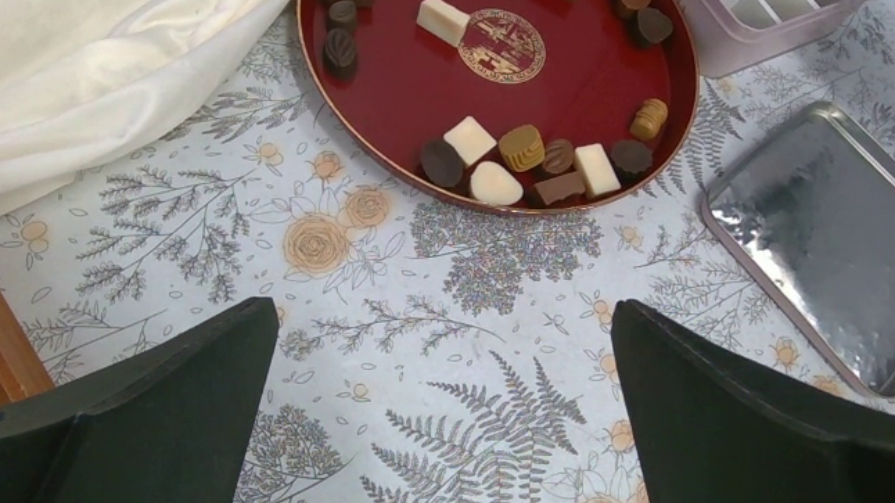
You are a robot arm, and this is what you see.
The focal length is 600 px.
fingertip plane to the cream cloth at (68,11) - 245 mm
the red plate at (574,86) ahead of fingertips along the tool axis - 293 mm
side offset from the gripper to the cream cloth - Left: 228 mm
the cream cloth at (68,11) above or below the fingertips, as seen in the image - Above
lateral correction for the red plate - Right
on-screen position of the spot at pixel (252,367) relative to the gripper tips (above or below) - Below
